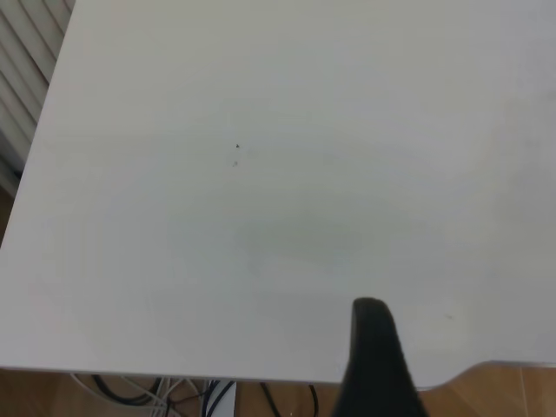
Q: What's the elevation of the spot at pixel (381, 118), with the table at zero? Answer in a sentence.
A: Measured up from the table, the spot at pixel (381, 118) is at 0 centimeters.
